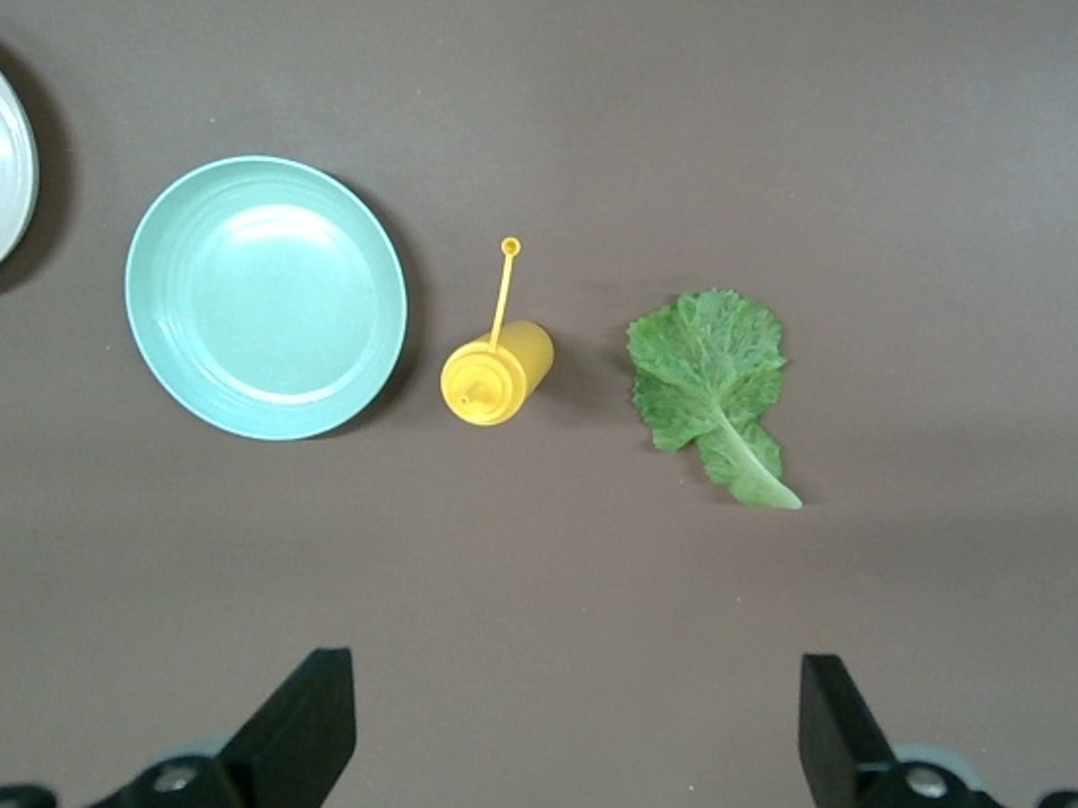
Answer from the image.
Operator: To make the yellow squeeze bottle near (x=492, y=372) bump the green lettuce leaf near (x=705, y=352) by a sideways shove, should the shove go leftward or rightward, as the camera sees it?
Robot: Rightward
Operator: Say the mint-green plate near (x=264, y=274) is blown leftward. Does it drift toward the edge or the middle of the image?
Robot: The edge
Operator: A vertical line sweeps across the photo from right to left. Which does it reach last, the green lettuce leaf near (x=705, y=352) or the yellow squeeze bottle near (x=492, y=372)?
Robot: The yellow squeeze bottle
